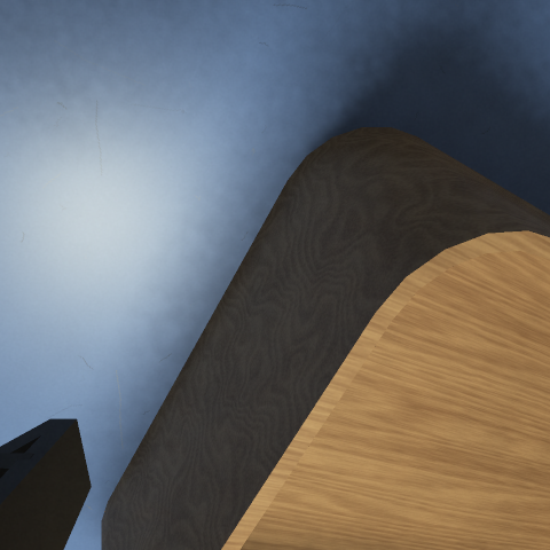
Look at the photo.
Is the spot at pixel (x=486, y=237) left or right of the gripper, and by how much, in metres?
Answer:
right by 0.016 metres
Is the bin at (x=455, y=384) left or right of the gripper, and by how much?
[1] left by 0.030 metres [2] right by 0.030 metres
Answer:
2
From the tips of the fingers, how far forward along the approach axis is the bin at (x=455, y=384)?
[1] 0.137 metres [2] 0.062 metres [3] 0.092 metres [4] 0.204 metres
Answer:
1
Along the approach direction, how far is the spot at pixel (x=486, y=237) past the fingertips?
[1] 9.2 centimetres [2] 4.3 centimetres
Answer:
2
